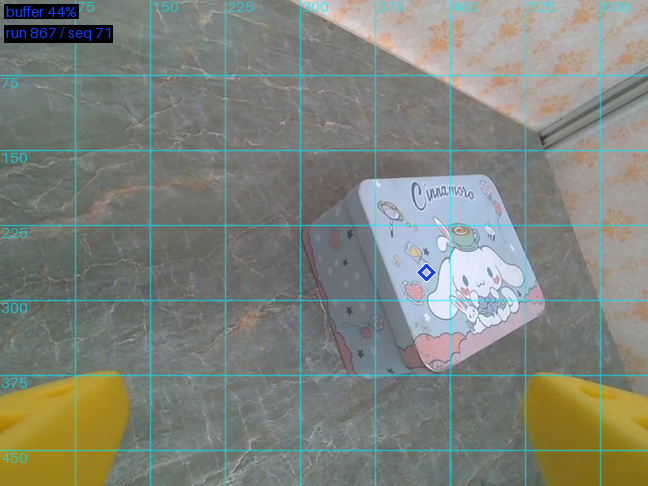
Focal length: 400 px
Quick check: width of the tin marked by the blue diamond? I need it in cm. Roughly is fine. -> 13
